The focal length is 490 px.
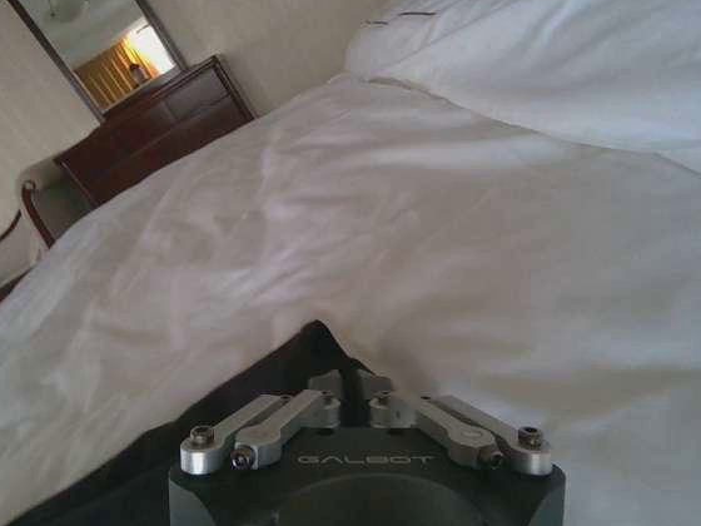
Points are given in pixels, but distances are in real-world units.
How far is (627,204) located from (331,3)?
3395 mm

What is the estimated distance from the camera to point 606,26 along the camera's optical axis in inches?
14.23

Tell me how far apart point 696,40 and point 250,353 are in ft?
1.129

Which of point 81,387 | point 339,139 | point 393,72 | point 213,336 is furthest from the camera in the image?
point 393,72

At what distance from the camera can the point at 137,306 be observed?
1.891 ft

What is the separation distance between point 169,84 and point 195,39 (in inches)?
21.06

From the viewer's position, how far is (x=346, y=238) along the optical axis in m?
0.445

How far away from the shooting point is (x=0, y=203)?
11.014 ft

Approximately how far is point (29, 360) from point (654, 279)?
2.158 feet

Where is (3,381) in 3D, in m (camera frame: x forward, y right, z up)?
(0.565, -0.420, -0.143)

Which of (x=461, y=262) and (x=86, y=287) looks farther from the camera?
(x=86, y=287)

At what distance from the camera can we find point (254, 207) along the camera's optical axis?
0.659m

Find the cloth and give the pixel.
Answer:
(281,376)

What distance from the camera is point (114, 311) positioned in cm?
59.3

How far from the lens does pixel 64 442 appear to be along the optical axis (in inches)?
15.32

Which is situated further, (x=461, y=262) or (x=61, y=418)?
(x=61, y=418)

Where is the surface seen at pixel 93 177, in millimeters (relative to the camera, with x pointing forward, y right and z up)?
(2972, -1601, 535)

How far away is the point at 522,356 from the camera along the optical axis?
0.237 meters
